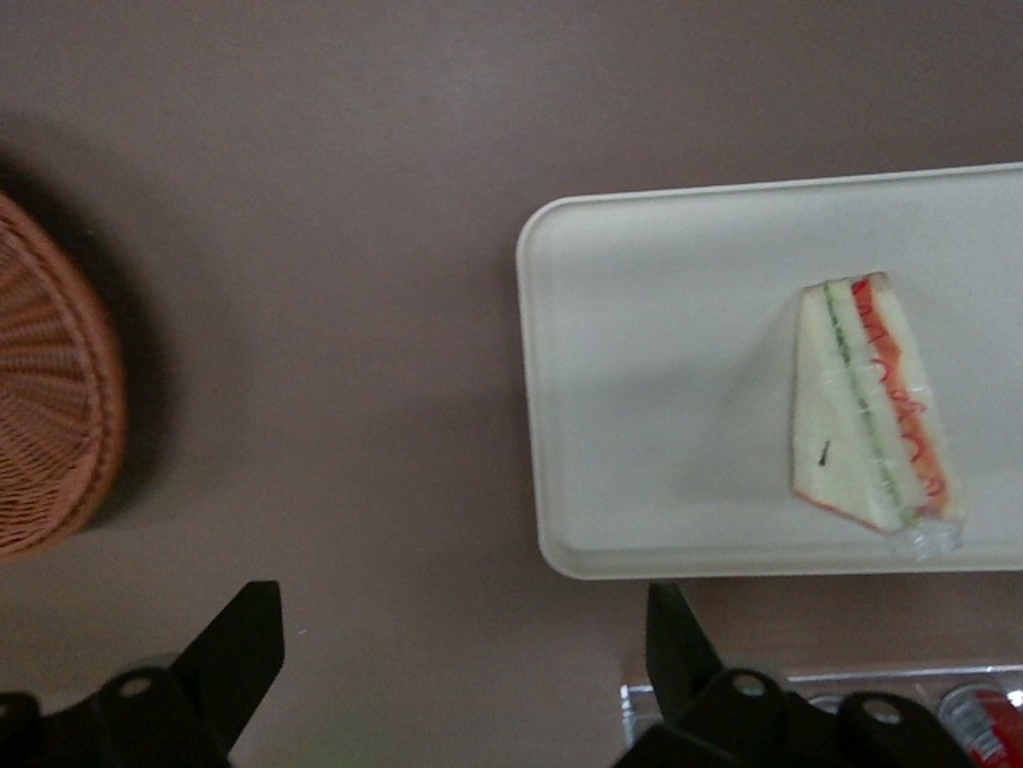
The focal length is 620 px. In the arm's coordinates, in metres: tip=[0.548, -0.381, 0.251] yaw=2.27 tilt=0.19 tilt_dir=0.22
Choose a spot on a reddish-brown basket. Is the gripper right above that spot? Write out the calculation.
Reddish-brown basket: pixel (48, 399)
Where the gripper would land: (528, 349)
Offset right in the image ≈ -0.337 m
Offset up in the image ≈ -0.040 m
Image right, in the arm's axes = (cos(yaw), sin(yaw)) = (cos(2.27), sin(2.27)) = (-0.644, 0.765)
Image up, in the arm's axes = (-sin(yaw), cos(yaw)) = (-0.765, -0.644)
Move = offset right * image right + offset up * image up = -0.337 * (-0.644, 0.765) + (-0.040) * (-0.765, -0.644) = (0.248, -0.232) m
New position = tip + move = (0.548, -0.381) + (0.248, -0.232) = (0.796, -0.613) m
Distance to move = sqrt(0.248^2 + (-0.232)^2) = 0.340 m
Lined up (within 0.02 m)? 0.340 >= 0.02, so no
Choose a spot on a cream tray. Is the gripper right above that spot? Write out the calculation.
Cream tray: pixel (657, 399)
Where the gripper would land: (528, 349)
Offset right in the image ≈ 0.083 m
Offset up in the image ≈ -0.035 m
Image right, in the arm's axes = (cos(yaw), sin(yaw)) = (cos(2.27), sin(2.27)) = (-0.644, 0.765)
Image up, in the arm's axes = (-sin(yaw), cos(yaw)) = (-0.765, -0.644)
Move = offset right * image right + offset up * image up = 0.083 * (-0.644, 0.765) + (-0.035) * (-0.765, -0.644) = (-0.027, 0.086) m
New position = tip + move = (0.548, -0.381) + (-0.027, 0.086) = (0.521, -0.295) m
Distance to move = sqrt((-0.027)^2 + 0.086^2) = 0.090 m
Lined up (within 0.02 m)? 0.090 >= 0.02, so no
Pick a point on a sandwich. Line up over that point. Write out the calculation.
Sandwich: pixel (875, 402)
Where the gripper would land: (528, 349)
Offset right in the image ≈ 0.188 m
Offset up in the image ≈ -0.012 m
Image right, in the arm's axes = (cos(yaw), sin(yaw)) = (cos(2.27), sin(2.27)) = (-0.644, 0.765)
Image up, in the arm's axes = (-sin(yaw), cos(yaw)) = (-0.765, -0.644)
Move = offset right * image right + offset up * image up = 0.188 * (-0.644, 0.765) + (-0.012) * (-0.765, -0.644) = (-0.112, 0.152) m
New position = tip + move = (0.548, -0.381) + (-0.112, 0.152) = (0.436, -0.229) m
Distance to move = sqrt((-0.112)^2 + 0.152^2) = 0.189 m
Lined up to begin with (within 0.02 m)? 0.189 >= 0.02, so no
